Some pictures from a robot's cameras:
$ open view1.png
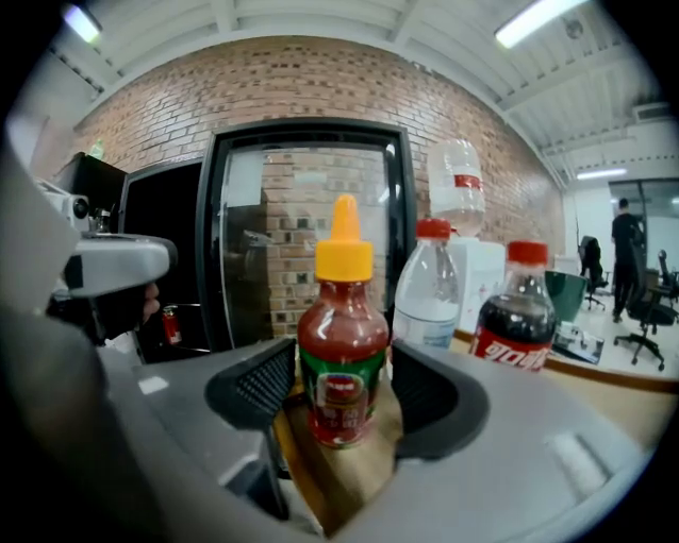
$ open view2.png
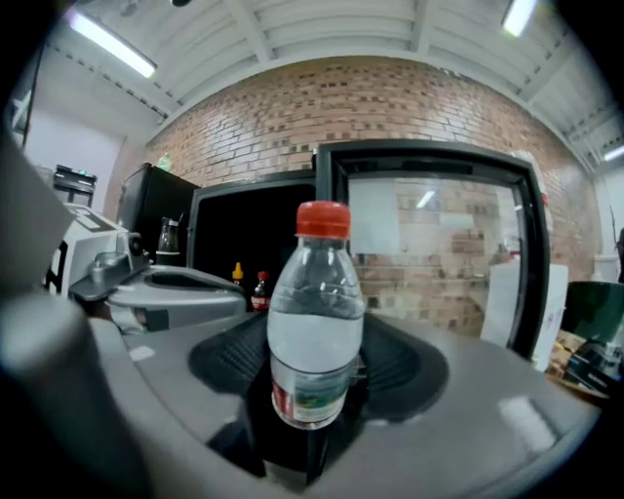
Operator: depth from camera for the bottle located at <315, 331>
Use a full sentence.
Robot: The estimated depth of the bottle located at <315, 331> from the camera is 6.2 centimeters.
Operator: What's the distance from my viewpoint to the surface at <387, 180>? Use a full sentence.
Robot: Seen from the camera, the surface at <387, 180> lies at a depth of 18.4 centimeters.
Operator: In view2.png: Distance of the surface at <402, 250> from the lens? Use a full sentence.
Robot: As far as I can tell, the surface at <402, 250> is 17.8 centimeters from the camera.
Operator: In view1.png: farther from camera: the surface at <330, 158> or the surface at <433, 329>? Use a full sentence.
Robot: Seen from the camera, of the surface at <330, 158> and the surface at <433, 329> the further one is the surface at <330, 158>.
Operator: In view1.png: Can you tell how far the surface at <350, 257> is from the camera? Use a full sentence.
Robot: The distance between the camera and the surface at <350, 257> comes out to 7.9 centimeters.
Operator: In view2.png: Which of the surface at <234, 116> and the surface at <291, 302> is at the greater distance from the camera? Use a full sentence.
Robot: Looking at the surface at <234, 116> and the surface at <291, 302>, the one further back is the surface at <234, 116>.
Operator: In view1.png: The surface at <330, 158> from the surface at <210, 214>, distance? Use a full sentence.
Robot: Measured in 3D, the distance from the surface at <330, 158> to the surface at <210, 214> is 23.1 centimeters.
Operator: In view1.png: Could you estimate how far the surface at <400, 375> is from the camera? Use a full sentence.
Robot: The image puts the surface at <400, 375> at a depth of 8.0 centimeters.
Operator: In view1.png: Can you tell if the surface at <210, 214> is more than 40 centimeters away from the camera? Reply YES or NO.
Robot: NO
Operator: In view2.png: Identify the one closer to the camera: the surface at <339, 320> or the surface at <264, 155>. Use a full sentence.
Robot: From the camera's viewpoint, the closer of the surface at <339, 320> and the surface at <264, 155> is the surface at <339, 320>.
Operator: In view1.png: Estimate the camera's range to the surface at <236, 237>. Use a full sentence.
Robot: The camera is separated from the surface at <236, 237> by 25.1 centimeters.
